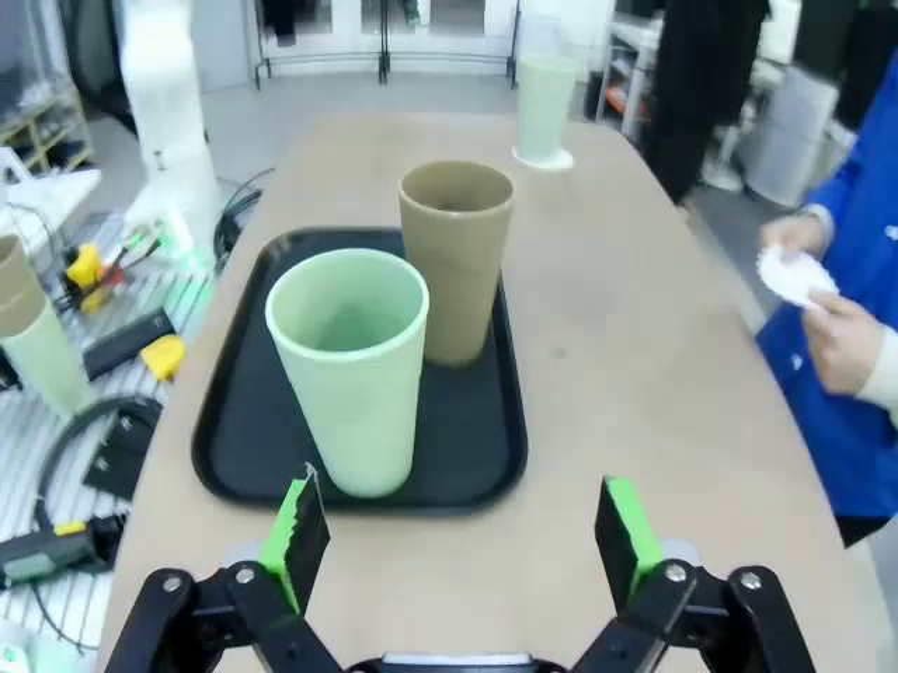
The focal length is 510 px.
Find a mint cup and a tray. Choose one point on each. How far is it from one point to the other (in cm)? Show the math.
Mint cup: pixel (350, 368), depth ~ 24.0 cm
Tray: pixel (240, 421), depth ~ 39.2 cm
Offset in the image plane ~ 13.5 cm
Depth offset = 39.2 - 24.0 = 15.2 cm
Total distance = sqrt(offset in the image plane**2 + depth offset**2) = sqrt(13.5**2 + 15.2**2) = 20.3 cm
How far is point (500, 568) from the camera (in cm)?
32.5
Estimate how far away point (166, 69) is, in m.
0.538
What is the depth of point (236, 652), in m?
0.267
